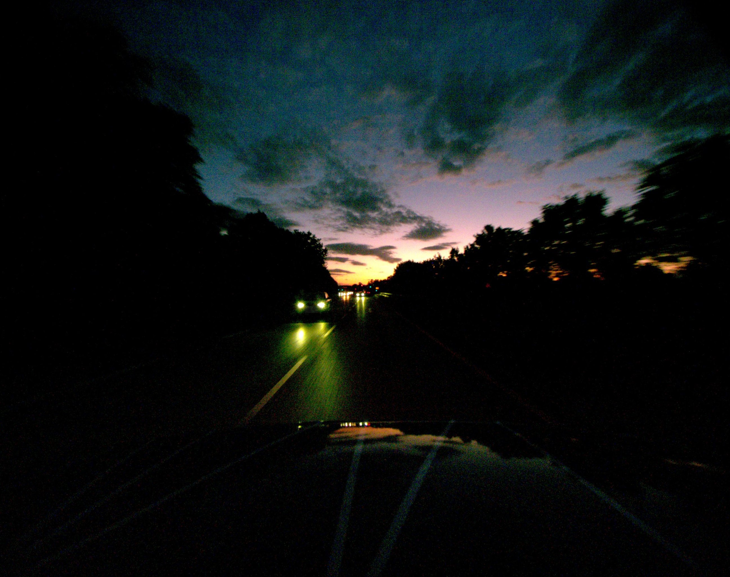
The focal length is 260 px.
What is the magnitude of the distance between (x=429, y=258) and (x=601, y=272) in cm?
5034

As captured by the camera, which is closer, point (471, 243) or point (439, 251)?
point (471, 243)

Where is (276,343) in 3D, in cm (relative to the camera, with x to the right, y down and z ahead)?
(-303, 175, 865)

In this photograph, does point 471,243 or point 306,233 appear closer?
point 471,243

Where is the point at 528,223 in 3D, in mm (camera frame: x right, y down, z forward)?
(15939, -6650, 25191)

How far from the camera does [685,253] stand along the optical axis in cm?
1741

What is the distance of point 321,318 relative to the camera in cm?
1658

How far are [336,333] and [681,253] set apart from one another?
79.6 feet

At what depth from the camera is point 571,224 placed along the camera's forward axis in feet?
75.9

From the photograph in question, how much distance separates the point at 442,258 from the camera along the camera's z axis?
64.5 m

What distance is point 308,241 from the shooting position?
62.5 meters

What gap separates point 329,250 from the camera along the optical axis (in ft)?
213

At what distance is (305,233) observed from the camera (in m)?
62.7

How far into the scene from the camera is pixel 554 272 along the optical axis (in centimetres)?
2339

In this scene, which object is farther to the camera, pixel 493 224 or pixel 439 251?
pixel 439 251

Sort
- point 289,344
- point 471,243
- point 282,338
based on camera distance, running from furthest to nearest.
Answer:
point 471,243 → point 282,338 → point 289,344

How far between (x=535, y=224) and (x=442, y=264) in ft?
126

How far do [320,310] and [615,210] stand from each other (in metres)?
23.4

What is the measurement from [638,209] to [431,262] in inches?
2073

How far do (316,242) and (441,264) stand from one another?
31008 mm

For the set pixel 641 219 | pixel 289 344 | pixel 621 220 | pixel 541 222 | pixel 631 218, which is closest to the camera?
pixel 289 344

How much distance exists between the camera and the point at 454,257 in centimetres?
5277

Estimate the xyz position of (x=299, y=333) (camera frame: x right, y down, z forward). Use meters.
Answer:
(-2.77, 1.74, 10.64)
